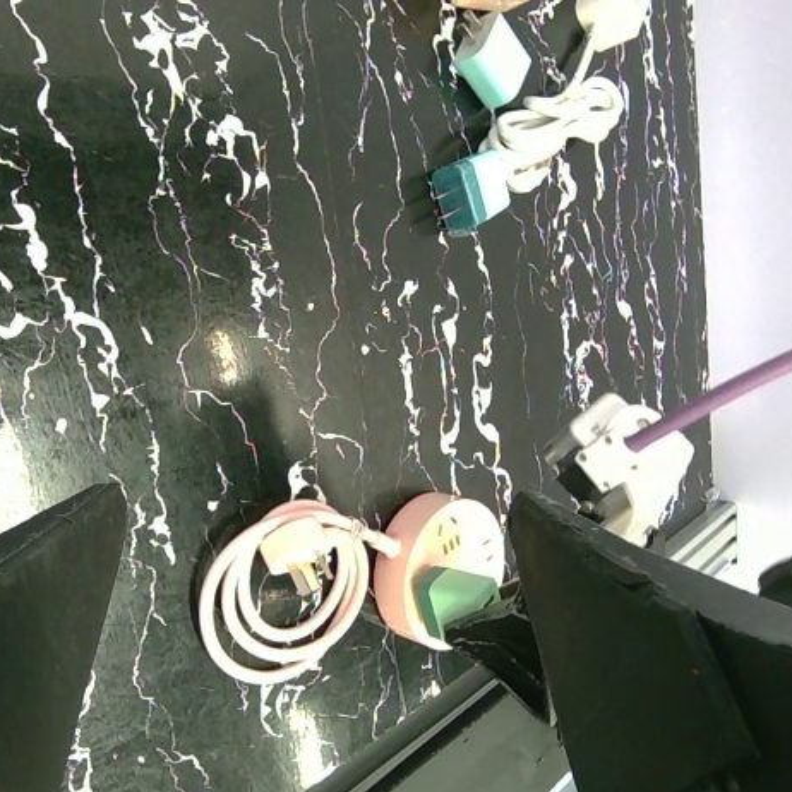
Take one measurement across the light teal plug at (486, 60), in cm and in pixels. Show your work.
Real span ≈ 4.5 cm
Edges: (464, 78), (517, 36)
Span in pixels = sqrt((517 - 464)^2 + (78 - 36)^2) = 68 px
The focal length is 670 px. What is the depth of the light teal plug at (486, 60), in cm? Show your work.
Distance from the camera = focal length * real span / span in pixels = 670 * 4.5 / 68 = 44.3 cm
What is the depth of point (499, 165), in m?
0.443
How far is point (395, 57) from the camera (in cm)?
41.5
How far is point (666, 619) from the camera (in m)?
0.083
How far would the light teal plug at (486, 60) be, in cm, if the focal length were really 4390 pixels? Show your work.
Distance from the camera = focal length * real span / span in pixels = 4390 * 4.5 / 68 = 290.5 cm
